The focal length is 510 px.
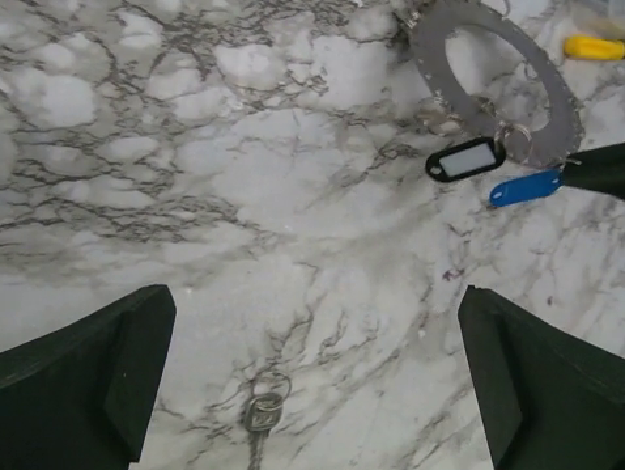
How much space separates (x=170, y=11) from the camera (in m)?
0.238

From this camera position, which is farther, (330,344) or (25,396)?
(330,344)

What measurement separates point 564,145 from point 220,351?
238 mm

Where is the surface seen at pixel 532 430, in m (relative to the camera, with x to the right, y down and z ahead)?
(0.043, 0.038, 0.098)

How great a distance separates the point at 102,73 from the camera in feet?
0.737

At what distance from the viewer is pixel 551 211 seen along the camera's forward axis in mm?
447

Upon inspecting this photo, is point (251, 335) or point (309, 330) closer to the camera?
point (251, 335)

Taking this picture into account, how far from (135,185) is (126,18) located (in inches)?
2.86

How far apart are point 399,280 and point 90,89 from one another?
0.710 ft

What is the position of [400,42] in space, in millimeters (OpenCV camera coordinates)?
(56, -122, 322)

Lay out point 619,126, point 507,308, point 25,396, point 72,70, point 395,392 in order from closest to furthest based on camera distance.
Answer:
1. point 25,396
2. point 507,308
3. point 72,70
4. point 395,392
5. point 619,126

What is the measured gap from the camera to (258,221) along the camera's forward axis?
0.908 ft

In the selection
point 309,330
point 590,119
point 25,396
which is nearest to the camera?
point 25,396

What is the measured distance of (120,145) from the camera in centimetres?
23.2

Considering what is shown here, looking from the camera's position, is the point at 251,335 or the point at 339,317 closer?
the point at 251,335

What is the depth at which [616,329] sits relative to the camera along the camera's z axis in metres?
0.556

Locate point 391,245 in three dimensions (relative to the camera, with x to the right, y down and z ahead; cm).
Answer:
(5.2, 0.7, 33.6)

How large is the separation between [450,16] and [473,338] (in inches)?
10.04

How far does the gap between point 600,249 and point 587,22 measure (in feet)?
0.729

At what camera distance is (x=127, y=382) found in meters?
0.120

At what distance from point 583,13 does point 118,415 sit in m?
0.485

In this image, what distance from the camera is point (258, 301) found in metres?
0.282

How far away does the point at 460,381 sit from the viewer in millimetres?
395
